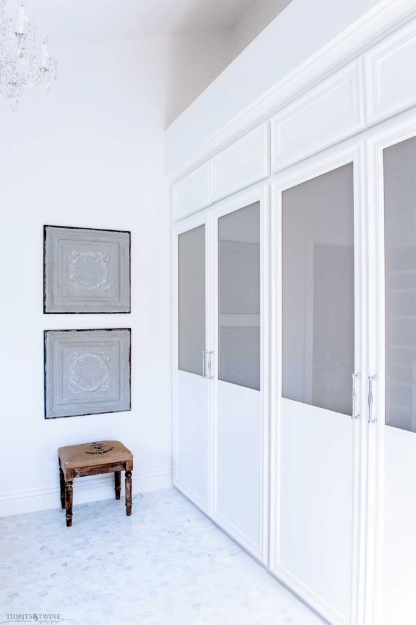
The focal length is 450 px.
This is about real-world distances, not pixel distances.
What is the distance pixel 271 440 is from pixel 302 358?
483 mm

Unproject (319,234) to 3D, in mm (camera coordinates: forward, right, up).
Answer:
(1985, 493, 346)

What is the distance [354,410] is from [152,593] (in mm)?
1321

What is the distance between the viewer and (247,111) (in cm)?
238

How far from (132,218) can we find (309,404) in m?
2.00

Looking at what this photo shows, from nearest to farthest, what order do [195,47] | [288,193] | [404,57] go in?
1. [404,57]
2. [288,193]
3. [195,47]

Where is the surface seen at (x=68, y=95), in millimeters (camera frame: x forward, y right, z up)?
(3129, -972, 1509)

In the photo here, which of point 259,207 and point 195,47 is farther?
point 195,47

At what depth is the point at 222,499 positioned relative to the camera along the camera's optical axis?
2.75 m

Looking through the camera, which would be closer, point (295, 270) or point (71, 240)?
point (295, 270)

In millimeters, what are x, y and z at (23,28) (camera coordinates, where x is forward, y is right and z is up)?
(1734, -711, 1095)

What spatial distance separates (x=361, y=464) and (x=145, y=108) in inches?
114

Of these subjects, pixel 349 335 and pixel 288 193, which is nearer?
pixel 349 335

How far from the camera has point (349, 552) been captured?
5.92ft

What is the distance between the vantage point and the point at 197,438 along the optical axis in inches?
122

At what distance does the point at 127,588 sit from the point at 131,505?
78 cm

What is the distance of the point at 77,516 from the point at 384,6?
3134 mm

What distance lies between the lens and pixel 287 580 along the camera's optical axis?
7.04 feet

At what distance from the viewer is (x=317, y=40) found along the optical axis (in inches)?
72.0

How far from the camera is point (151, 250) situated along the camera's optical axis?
341cm

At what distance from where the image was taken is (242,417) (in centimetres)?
254

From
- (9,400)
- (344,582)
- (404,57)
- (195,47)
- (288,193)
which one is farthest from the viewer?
(195,47)

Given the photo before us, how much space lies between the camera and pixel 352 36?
170 centimetres
